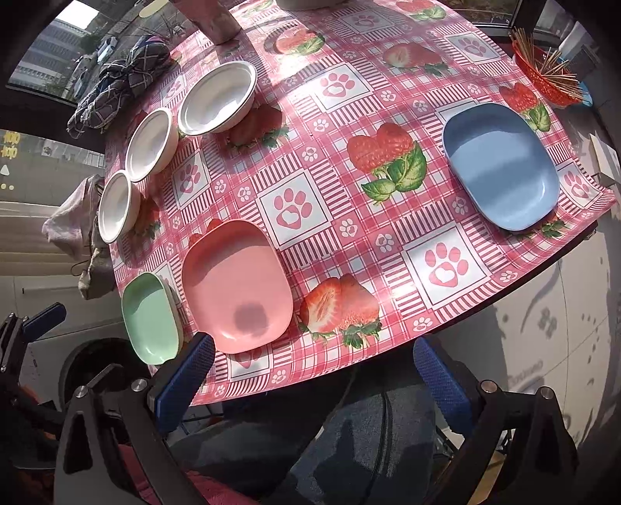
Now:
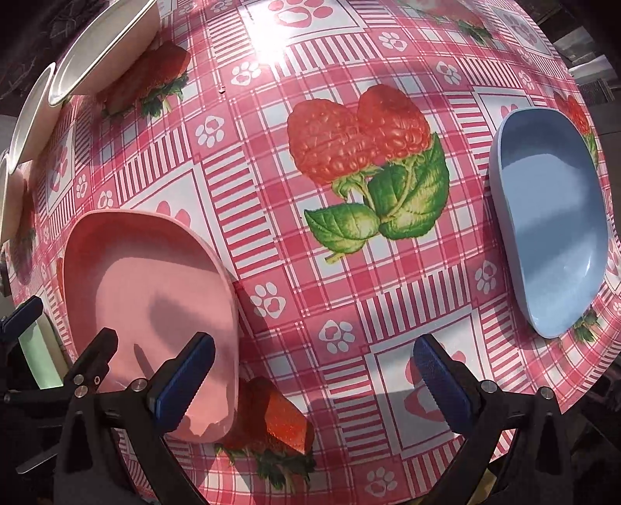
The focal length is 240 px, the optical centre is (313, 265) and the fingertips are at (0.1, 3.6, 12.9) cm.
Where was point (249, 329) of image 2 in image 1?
[340, 245]
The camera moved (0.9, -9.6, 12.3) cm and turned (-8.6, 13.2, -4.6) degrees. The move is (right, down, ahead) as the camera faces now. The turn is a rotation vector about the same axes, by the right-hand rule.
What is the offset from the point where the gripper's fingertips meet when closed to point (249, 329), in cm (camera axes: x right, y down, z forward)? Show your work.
Match in image 1: (340, 245)
Lens distortion: small
Corrected for the turn = (340, 245) rotated by (8.6, -13.2, 4.6) degrees = (287, 208)
Disparity in y = 208 - 329 = -121 px
Pixels from centre = 208 - 265 = -57 px
Depth = (focal length × move down - pixels from centre × move ahead) / disparity = (240 × (-9.6) - (-57) × 12.3) / (-121) = (-2304 - (-701.1)) / (-121) = -1602.9 / (-121) = 13.2 cm
Right of the camera ≈ -3.7 cm
Down from the camera ≈ 3.7 cm
From the fingertips = (right, down, depth) - fingertips = (-3.7, 3.7, 13.2) - (0.1, 3.6, 12.9) = (-3.8, 0.1, 0.3) cm
Between the fingers? maybe
